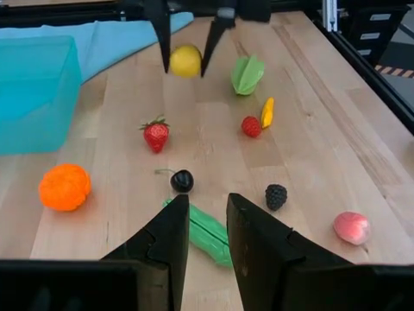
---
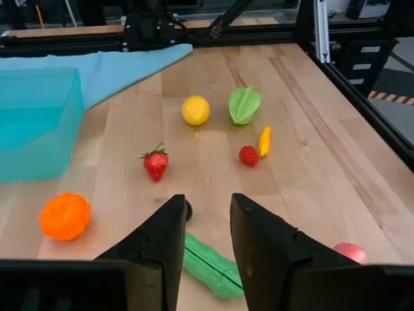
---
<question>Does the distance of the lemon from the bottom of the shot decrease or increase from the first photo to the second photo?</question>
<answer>Decrease.</answer>
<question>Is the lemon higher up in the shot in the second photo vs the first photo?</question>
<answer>No.</answer>
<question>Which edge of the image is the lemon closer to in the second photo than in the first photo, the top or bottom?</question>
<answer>Bottom.</answer>
